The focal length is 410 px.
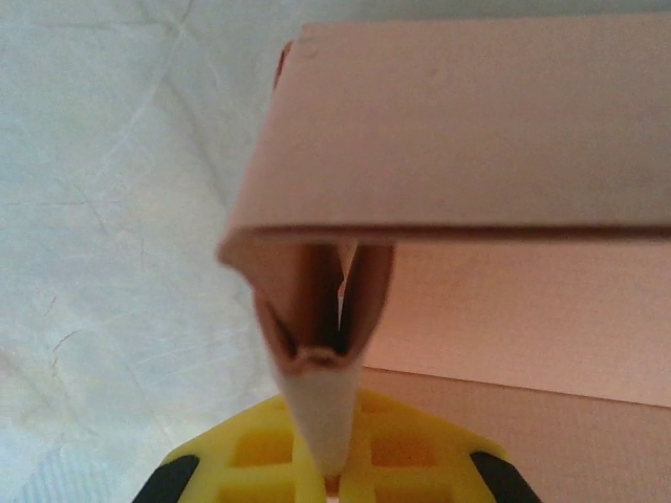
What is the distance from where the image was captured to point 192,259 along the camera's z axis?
111mm

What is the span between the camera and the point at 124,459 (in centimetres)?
23.5

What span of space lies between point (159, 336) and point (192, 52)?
0.322 feet

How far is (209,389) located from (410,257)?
10.6 cm

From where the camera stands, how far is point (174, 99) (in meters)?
0.081

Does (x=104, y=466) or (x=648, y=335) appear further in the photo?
(x=104, y=466)

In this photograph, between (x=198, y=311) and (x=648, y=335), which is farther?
(x=198, y=311)

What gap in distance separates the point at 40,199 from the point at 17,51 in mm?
39

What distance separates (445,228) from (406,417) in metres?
0.048

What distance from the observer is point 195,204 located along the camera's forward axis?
97mm

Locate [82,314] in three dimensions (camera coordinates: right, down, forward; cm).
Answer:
(-8.5, 2.1, 14.0)

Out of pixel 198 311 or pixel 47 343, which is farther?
pixel 47 343

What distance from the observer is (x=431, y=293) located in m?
0.098

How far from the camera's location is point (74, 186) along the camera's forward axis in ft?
0.331

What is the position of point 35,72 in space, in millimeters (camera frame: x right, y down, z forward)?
(-60, -36, 82)

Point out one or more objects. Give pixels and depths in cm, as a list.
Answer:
- salmon-orange thin card paper box (472, 126): 4.2 cm

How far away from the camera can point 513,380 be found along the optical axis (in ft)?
0.374

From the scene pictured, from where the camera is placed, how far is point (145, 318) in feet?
0.439
